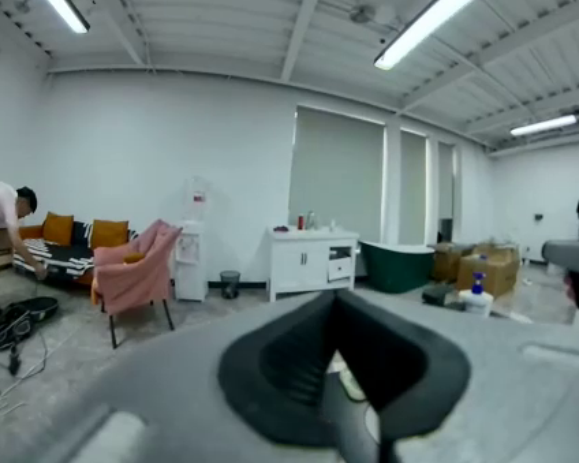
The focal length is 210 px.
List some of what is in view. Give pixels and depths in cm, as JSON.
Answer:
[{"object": "bottle", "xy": [475, 292], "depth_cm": 41.1}]

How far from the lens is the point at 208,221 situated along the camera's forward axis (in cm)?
230.7

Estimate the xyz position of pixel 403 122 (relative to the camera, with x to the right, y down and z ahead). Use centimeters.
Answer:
(182.6, -173.9, 269.1)

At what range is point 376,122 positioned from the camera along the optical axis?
104.23 inches

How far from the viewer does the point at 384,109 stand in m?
2.610

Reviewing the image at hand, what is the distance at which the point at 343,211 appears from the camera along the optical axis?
271.3 cm

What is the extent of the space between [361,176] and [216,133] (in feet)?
6.542

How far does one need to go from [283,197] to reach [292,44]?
1666mm

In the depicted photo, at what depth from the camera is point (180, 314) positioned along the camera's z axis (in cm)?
180.9

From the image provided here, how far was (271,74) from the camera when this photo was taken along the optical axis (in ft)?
6.796

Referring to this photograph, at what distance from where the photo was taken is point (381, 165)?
2.778 meters

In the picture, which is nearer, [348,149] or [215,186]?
[215,186]

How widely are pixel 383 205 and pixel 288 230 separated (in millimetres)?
1513

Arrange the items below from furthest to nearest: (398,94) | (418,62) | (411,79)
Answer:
(398,94), (411,79), (418,62)

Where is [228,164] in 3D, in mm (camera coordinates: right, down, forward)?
(-714, -745, 2280)

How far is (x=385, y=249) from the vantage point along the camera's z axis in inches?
85.90

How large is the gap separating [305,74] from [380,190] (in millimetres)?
1957
